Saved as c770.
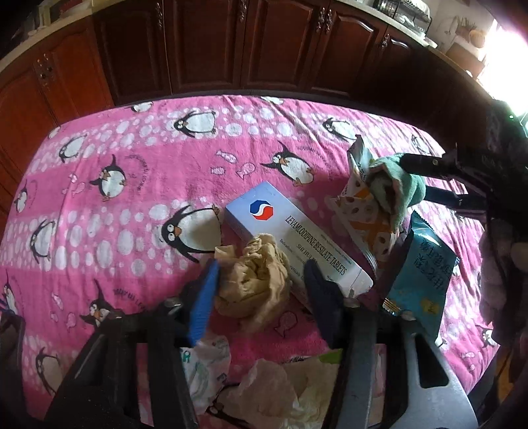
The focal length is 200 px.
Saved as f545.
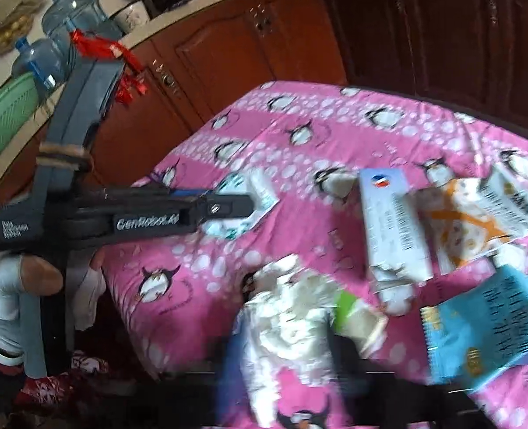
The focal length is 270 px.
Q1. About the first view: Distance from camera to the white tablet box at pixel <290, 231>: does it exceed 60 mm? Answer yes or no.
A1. yes

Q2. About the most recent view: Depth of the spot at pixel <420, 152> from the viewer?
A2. 260 mm

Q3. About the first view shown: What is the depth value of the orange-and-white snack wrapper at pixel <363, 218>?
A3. 144 mm

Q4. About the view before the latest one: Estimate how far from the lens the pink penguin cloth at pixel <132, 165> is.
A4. 178 mm

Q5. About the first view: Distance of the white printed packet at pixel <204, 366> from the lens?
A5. 97 mm

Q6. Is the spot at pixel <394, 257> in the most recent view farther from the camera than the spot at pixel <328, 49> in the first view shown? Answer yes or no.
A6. no

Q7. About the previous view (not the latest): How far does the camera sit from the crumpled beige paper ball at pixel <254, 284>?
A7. 105 mm

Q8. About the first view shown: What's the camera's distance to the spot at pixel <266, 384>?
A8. 88 mm

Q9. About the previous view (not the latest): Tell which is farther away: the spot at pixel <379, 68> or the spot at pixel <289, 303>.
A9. the spot at pixel <379, 68>

